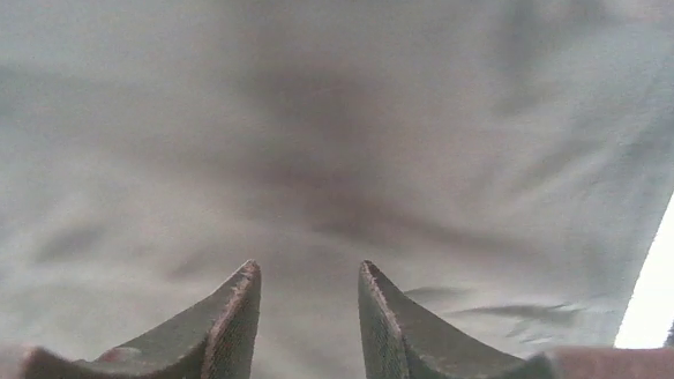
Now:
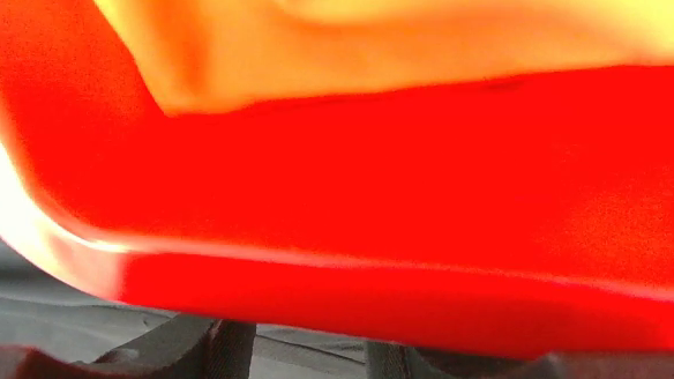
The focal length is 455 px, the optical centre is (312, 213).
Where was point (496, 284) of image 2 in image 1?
out of view
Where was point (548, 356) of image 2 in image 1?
on the gripper
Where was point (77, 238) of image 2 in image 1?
out of view
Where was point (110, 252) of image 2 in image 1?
out of view
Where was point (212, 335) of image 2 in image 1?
on the gripper
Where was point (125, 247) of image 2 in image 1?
out of view
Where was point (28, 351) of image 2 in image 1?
on the gripper
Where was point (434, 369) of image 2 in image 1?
on the gripper
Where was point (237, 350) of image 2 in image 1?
on the gripper
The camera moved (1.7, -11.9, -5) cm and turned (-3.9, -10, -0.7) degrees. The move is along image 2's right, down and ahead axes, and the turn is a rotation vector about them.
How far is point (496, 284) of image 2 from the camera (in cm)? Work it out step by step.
Same point in image 1: out of view, so can't triangulate
Depth ≈ 6.3 cm
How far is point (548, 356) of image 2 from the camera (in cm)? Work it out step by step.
Same point in image 1: it moves with the camera, so can't triangulate
Depth ≈ 3.6 cm
